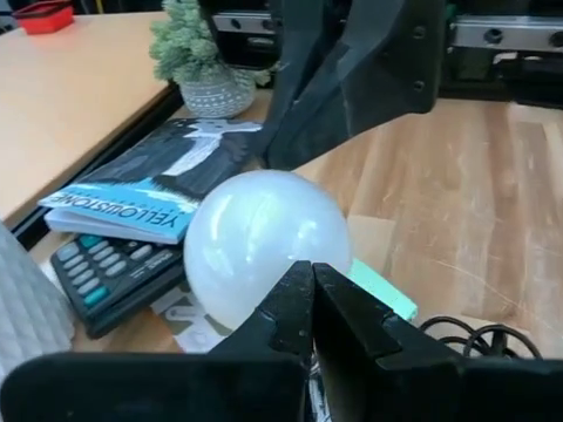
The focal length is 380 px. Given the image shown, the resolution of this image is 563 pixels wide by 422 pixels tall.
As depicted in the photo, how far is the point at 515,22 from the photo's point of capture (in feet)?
0.46

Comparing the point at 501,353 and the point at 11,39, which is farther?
the point at 11,39

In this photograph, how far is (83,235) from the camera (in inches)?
12.73

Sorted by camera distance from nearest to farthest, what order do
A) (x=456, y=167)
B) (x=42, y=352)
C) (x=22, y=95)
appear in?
(x=42, y=352) → (x=456, y=167) → (x=22, y=95)

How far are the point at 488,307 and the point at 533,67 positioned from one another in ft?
0.52

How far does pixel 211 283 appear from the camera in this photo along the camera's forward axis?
13.5 cm

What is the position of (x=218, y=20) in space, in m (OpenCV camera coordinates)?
(-0.034, -0.102, 0.203)

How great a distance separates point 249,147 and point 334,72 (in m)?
0.26

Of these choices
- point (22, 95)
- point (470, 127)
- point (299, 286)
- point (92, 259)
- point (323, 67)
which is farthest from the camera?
point (22, 95)

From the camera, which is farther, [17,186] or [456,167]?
[17,186]

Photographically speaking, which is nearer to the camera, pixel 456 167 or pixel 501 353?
pixel 501 353

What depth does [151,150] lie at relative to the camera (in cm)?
41.7

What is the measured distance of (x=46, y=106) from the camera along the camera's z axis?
1.936ft

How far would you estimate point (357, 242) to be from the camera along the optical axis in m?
0.31

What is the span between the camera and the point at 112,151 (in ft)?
1.39

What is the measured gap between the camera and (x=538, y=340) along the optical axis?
0.769 feet

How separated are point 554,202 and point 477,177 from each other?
2.37 inches

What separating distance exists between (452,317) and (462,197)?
0.409 feet

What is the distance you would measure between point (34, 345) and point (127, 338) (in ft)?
0.19

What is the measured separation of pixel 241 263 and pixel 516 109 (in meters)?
0.42

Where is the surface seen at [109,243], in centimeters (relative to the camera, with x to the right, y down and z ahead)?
(-14.2, 2.7, 30.6)

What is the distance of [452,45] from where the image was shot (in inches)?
5.97

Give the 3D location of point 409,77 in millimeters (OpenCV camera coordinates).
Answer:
(52, -54, 157)
